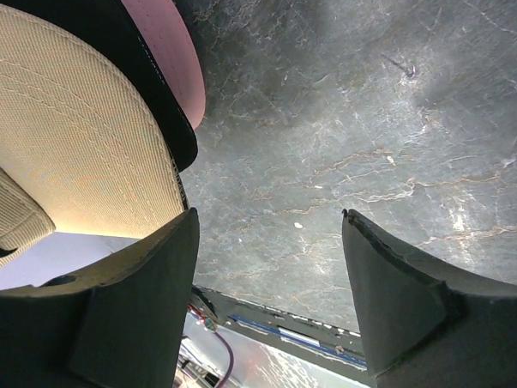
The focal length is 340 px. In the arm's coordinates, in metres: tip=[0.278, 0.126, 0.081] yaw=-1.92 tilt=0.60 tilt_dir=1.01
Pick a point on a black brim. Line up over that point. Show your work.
Black brim: pixel (148, 79)
Spot straight below the gripper: (340, 138)
Offset right in the picture ~ -0.059 m
Offset up in the picture ~ 0.051 m
Picture right, in the arm's axes = (cos(yaw), sin(yaw)) = (cos(-1.92), sin(-1.92)) = (-0.342, -0.940)
Picture up, in the arm's axes = (-sin(yaw), cos(yaw)) = (0.940, -0.342)
Move = offset right * picture right + offset up * picture up = -0.059 * (-0.342, -0.940) + 0.051 * (0.940, -0.342) = (0.068, 0.038) m
New position = tip + move = (0.278, 0.126) + (0.068, 0.038) = (0.346, 0.164) m
Length of the move = sqrt(0.068**2 + 0.038**2) = 0.078 m
Lined up before the move (within 0.02 m)? 0.078 >= 0.02, so no
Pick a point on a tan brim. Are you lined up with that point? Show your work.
Tan brim: pixel (77, 130)
Spot straight below the gripper: (340, 138)
Offset right in the picture ~ -0.068 m
Offset up in the picture ~ 0.041 m
Picture right, in the arm's axes = (cos(yaw), sin(yaw)) = (cos(-1.92), sin(-1.92)) = (-0.342, -0.940)
Picture up, in the arm's axes = (-sin(yaw), cos(yaw)) = (0.940, -0.342)
Move = offset right * picture right + offset up * picture up = -0.068 * (-0.342, -0.940) + 0.041 * (0.940, -0.342) = (0.062, 0.050) m
New position = tip + move = (0.278, 0.126) + (0.062, 0.050) = (0.340, 0.176) m
Length of the move = sqrt(0.062**2 + 0.050**2) = 0.080 m
Lined up (within 0.02 m)? 0.080 >= 0.02, so no
